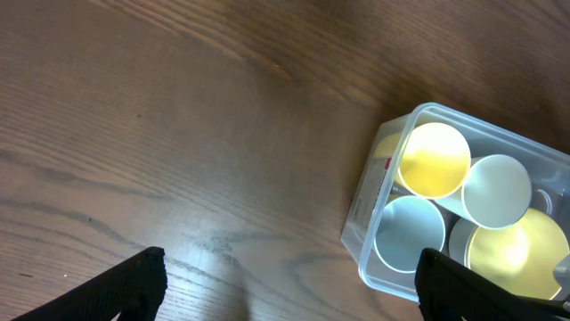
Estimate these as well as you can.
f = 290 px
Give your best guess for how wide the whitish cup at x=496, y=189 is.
Looks like 81 mm.
